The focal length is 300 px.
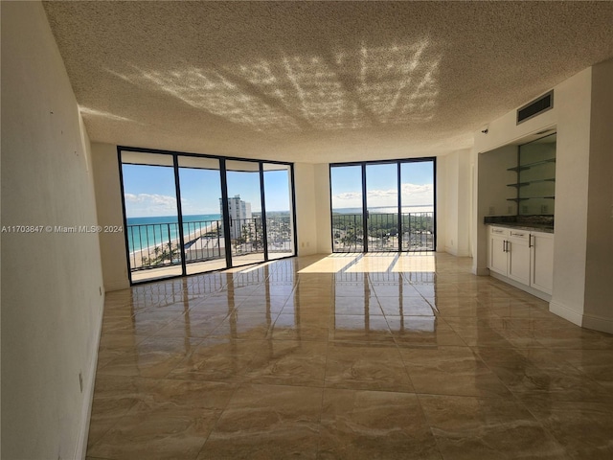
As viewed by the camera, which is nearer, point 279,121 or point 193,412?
point 193,412

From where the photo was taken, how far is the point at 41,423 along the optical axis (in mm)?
1009

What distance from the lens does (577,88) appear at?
9.19ft

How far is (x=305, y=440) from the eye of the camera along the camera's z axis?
1.58 meters

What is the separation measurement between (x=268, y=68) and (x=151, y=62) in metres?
0.91

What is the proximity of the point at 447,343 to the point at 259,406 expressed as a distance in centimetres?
170

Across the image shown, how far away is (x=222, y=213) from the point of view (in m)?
6.29

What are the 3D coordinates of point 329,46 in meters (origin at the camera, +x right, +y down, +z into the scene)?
(0.17, -1.35, 2.18)

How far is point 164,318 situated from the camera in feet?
11.4

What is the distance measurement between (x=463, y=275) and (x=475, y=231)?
0.76 m

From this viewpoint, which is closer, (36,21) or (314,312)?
(36,21)

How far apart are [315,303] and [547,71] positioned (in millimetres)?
3357

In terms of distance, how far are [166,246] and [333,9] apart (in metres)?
5.98

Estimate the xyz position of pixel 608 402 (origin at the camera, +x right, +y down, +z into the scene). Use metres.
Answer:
(1.82, 1.04, 1.78)

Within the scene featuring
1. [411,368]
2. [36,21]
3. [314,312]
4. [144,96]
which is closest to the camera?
[36,21]

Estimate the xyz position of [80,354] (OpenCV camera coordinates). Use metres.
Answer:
(-1.40, 0.77, 1.84)

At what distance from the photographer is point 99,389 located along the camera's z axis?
211 centimetres

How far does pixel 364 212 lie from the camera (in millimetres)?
7699

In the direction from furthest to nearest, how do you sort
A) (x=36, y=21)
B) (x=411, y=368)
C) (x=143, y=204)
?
(x=143, y=204)
(x=411, y=368)
(x=36, y=21)

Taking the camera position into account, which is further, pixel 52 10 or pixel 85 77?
pixel 85 77

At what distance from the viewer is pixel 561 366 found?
2.18 m

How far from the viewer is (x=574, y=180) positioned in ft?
9.45

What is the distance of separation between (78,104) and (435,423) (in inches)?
166
